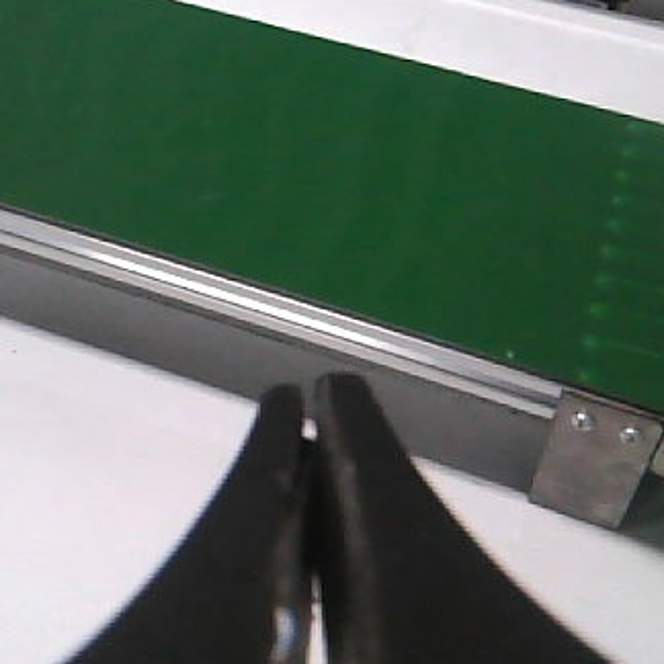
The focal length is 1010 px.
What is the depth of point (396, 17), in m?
0.592
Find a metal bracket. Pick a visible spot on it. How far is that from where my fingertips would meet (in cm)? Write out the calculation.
Where the fingertips would meet: pixel (330, 460), depth ~ 11.7 cm
Metal bracket: pixel (601, 447), depth ~ 34.0 cm
Forward = object depth - fingertip depth = 34.0 - 11.7 = 22.3 cm
Right of the fingertips ~ 9.6 cm
Down from the fingertips ~ 5.7 cm
Straight-line distance = sqrt(forward**2 + right**2 + down**2) = sqrt(22.3**2 + 9.6**2 + 5.7**2) = 24.9 cm
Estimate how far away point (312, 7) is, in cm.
59.7
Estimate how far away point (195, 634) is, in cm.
6.7
